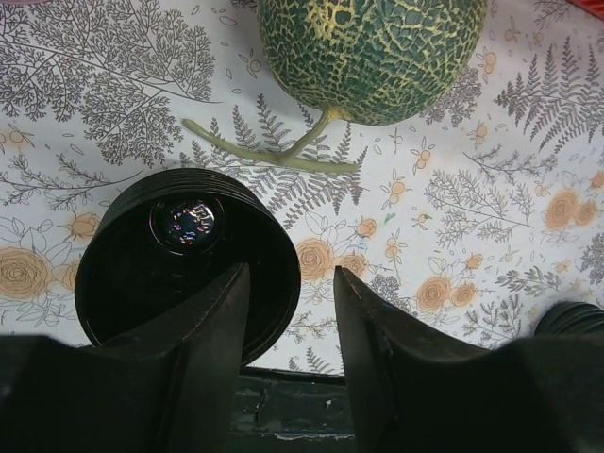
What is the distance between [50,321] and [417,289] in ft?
1.051

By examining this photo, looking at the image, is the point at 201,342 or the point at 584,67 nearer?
the point at 201,342

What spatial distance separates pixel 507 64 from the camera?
0.317 meters

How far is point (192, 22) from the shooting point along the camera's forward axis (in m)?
0.234

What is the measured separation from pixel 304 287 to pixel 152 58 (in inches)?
8.32

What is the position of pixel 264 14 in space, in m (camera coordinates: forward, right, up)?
(0.183, -0.015, 0.107)

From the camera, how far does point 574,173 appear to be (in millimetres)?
386

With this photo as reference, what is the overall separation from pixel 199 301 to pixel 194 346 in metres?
0.029

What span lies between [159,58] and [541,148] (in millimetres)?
354

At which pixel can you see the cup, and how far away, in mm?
[132, 283], 184 mm

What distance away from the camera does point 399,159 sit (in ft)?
1.033

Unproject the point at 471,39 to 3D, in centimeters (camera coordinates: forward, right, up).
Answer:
(17.5, 8.5, 9.1)

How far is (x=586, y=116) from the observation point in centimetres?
36.4

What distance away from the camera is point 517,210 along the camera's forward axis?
37.8 centimetres

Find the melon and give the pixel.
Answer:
[373, 47]

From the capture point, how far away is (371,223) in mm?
327

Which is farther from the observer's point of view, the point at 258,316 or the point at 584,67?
the point at 584,67

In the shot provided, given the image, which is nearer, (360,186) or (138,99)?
(138,99)

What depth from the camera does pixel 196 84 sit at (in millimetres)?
247
